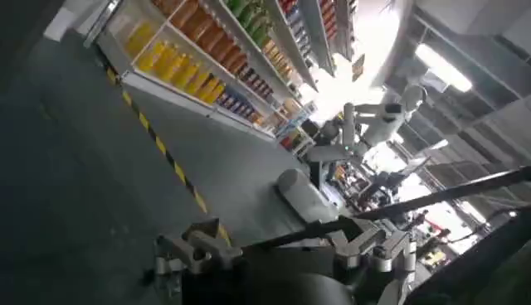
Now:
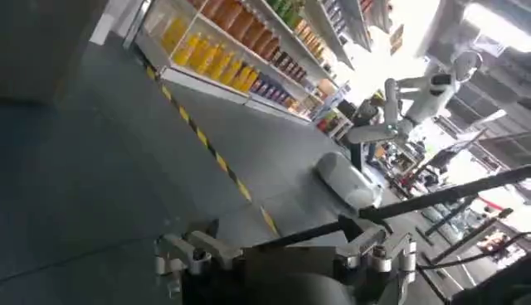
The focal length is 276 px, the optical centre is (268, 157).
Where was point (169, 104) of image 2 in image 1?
[129, 109]
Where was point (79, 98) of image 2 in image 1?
[24, 94]
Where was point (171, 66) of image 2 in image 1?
[134, 71]
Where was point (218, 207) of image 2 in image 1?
[171, 218]
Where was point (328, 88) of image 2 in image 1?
[293, 107]
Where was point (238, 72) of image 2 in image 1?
[204, 83]
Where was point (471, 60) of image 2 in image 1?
[419, 94]
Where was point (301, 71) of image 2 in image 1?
[268, 89]
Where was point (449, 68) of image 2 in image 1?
[401, 98]
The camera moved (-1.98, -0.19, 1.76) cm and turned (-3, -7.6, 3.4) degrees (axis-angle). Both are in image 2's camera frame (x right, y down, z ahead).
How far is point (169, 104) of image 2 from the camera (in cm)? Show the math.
Same point in image 1: (129, 109)
Lens distortion: small
Corrected for the turn = (129, 109) rotated by (3, 7.6, -3.4) degrees = (168, 104)
Disparity in x = 168 - 169 = -1 px, too small to triangulate
Depth ≈ 160.2 cm
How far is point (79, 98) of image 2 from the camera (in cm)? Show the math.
Same point in image 1: (24, 94)
Lens distortion: small
Corrected for the turn = (24, 94) rotated by (3, 7.6, -3.4) degrees = (77, 98)
Disparity in x = 77 - 79 = -2 px, too small to triangulate
Depth ≈ 105.2 cm
